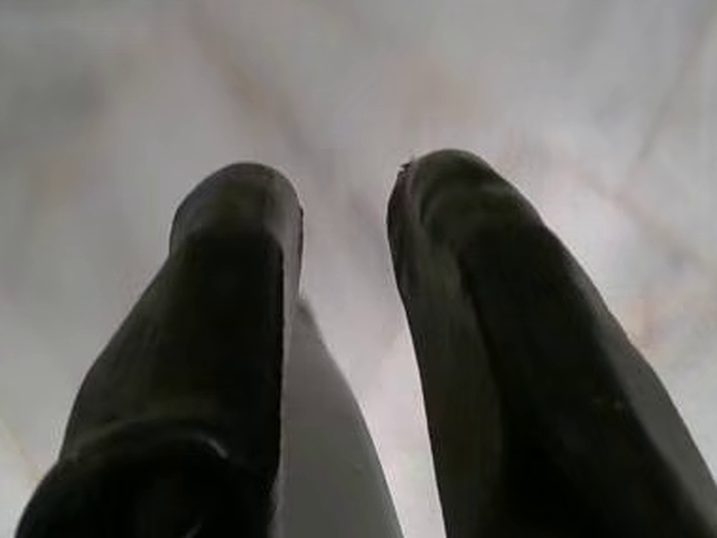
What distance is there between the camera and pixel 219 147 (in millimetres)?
613

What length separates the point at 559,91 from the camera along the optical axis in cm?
65.3

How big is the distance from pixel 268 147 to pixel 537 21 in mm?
253

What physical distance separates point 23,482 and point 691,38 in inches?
26.91

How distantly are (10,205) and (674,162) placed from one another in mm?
565

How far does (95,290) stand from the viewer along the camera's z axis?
608 mm

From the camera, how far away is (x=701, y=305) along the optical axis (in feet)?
2.26

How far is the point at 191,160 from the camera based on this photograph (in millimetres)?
611

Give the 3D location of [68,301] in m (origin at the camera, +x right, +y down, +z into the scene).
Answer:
(-0.237, 0.027, 0.605)

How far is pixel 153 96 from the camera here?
1.980 ft

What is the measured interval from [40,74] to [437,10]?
12.95 inches

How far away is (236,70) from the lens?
611 millimetres

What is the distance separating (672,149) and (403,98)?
0.24 m

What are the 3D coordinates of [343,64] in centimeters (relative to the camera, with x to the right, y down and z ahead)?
(-1.3, -16.9, 62.3)

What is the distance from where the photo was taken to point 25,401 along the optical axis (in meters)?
0.61

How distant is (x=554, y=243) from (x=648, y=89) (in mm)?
632

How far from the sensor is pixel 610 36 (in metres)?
0.66

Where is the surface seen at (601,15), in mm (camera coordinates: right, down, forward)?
(208, -218, 655)
